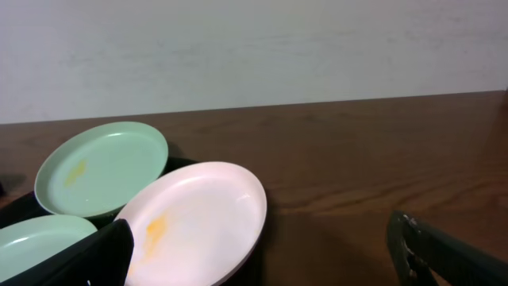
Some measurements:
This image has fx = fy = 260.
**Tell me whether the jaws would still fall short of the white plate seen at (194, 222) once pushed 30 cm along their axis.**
No

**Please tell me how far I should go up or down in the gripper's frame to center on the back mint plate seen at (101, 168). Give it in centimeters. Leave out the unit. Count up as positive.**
-13

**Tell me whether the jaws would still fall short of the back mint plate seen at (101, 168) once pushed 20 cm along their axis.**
Yes

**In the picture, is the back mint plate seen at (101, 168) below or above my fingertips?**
Above

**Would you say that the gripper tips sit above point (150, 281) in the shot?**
Yes

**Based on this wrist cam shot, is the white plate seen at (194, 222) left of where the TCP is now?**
Yes

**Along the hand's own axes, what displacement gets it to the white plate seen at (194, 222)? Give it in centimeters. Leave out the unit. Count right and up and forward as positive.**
(-7, -14, 17)

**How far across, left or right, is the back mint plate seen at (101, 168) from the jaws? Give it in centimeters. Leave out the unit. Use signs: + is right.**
-23

